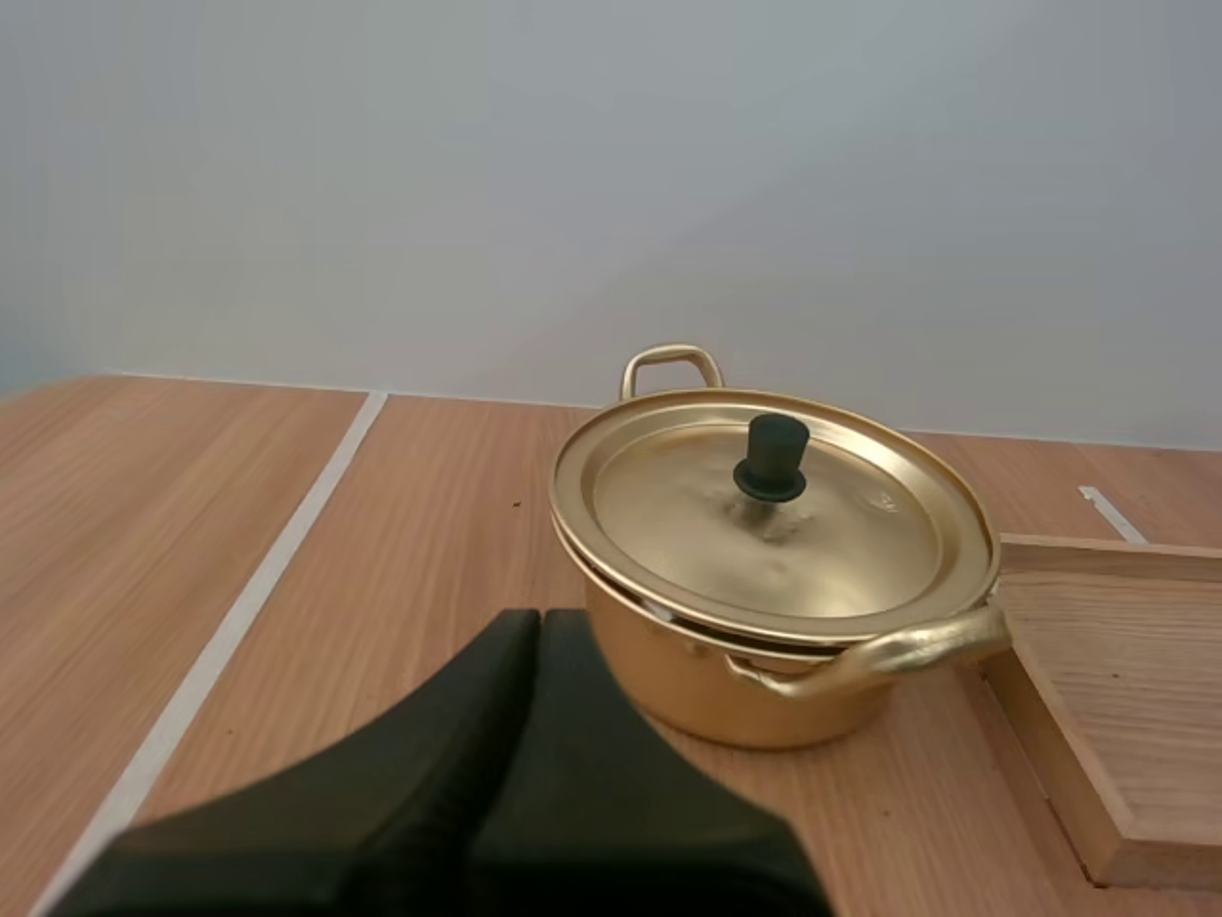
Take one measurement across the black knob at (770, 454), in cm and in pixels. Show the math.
True size ≈ 3.4 cm
Edge pixels: (767, 503), (774, 413)
Size in pixels = √((774 - 767)² + (503 - 413)²) = 90 px
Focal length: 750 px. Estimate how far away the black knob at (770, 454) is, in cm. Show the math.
Distance = focal length × true size / size in pixels = 750 × 3.4 / 90 = 28.3 cm
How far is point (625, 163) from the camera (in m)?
0.41
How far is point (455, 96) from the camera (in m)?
0.40
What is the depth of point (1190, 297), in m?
0.45
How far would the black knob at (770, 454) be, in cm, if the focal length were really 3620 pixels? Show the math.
Distance = focal length × true size / size in pixels = 3620 × 3.4 / 90 = 136.8 cm
